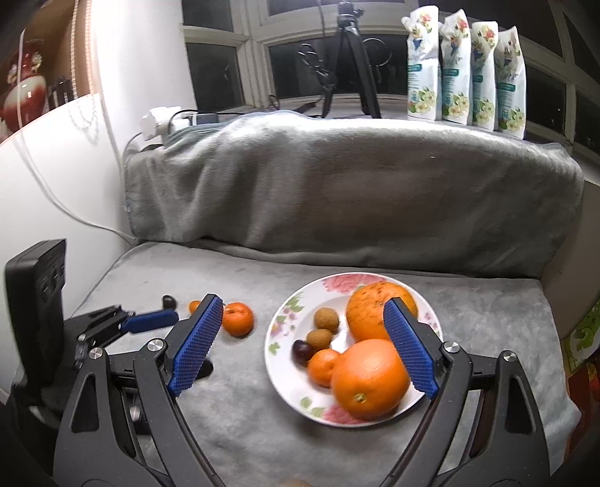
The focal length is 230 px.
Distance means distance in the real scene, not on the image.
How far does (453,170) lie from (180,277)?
43.2cm

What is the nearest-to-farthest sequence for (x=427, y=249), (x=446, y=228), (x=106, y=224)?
(x=446, y=228) < (x=427, y=249) < (x=106, y=224)

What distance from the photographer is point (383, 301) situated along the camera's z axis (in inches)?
7.90

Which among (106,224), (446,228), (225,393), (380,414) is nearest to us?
(380,414)

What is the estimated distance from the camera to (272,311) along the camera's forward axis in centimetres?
28.3

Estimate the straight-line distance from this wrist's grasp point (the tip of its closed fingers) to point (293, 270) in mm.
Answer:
212

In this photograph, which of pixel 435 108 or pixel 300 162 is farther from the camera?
pixel 435 108

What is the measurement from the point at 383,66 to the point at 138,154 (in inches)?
40.57

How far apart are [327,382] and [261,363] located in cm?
8.1

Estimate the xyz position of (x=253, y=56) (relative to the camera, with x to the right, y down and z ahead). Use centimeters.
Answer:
(-21.8, -82.0, 79.9)

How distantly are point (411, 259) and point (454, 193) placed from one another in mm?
113

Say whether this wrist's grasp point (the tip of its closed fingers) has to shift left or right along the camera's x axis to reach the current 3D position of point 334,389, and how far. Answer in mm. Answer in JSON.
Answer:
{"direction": "right", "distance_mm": 23}

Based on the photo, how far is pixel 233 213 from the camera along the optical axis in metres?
0.353

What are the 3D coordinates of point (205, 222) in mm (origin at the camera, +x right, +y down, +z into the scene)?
(-161, -24, 366)

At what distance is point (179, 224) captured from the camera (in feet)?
1.273

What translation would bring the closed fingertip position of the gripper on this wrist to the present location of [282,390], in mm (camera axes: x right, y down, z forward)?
(-18, 101, 44)

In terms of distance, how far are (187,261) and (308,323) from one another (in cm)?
26.4

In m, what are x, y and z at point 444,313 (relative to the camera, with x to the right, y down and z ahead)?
(0.177, 0.096, 0.235)

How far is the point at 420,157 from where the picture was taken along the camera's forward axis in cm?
21.8

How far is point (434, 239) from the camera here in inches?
10.54

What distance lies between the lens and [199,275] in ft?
1.161

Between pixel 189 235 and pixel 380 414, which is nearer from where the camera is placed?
pixel 380 414

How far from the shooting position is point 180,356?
64 mm

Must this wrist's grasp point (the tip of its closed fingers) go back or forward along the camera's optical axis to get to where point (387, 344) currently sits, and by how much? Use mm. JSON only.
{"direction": "forward", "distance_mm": 25}

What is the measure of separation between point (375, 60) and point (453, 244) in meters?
0.990

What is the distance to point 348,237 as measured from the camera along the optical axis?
1.023 feet

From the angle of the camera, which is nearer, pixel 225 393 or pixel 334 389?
pixel 334 389
